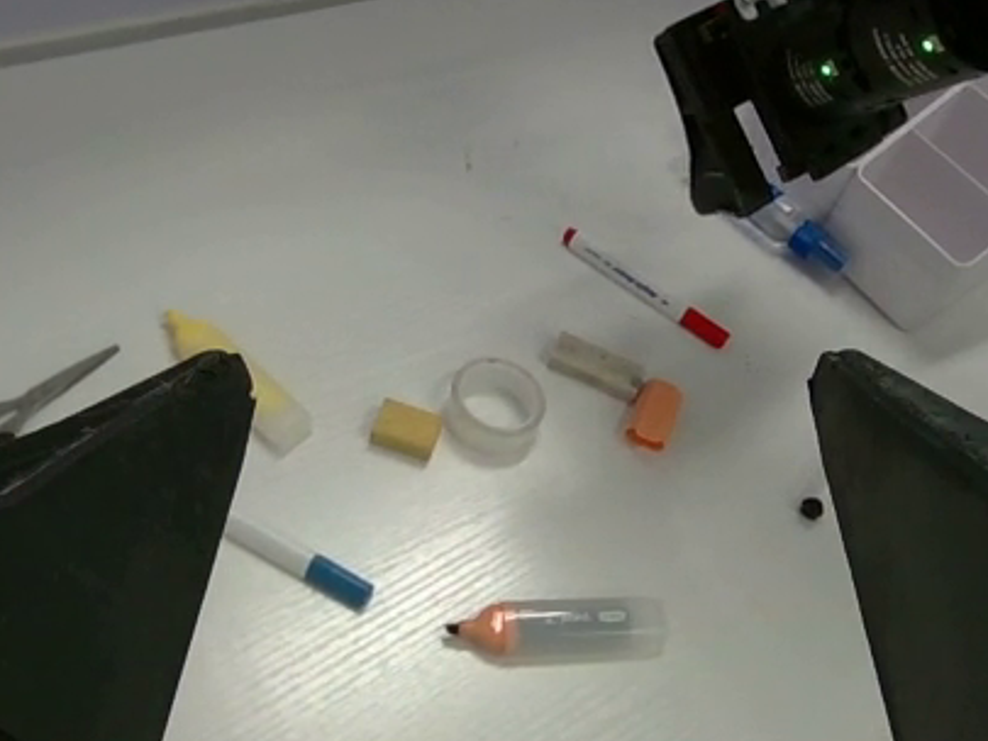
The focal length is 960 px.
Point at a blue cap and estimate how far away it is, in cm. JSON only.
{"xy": [328, 578], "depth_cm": 42.6}
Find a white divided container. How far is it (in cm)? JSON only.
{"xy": [930, 213], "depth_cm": 62.2}
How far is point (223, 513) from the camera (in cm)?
14.1
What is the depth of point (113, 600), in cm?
10.8
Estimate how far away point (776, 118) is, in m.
0.45
